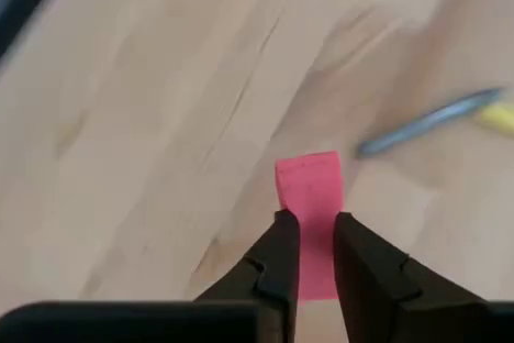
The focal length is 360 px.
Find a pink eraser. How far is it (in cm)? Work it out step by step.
Location: (308, 174)
Endpoints: (305, 155), (323, 298)
Span in the image = √((323 - 305)² + (298 - 155)²) = 144 px
True span ≈ 4.5 cm
Depth = focal length · true span / span in the image = 360 · 4.5 / 144 = 11.2 cm
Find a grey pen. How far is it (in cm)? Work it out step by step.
Location: (465, 107)
Endpoints: (358, 154), (502, 89)
Span in the image = √((502 - 358)² + (154 - 89)²) = 158 px
True span ≈ 9.1 cm
Depth = focal length · true span / span in the image = 360 · 9.1 / 158 = 20.7 cm
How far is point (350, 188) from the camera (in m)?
0.190
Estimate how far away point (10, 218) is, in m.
0.182
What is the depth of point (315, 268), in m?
0.109
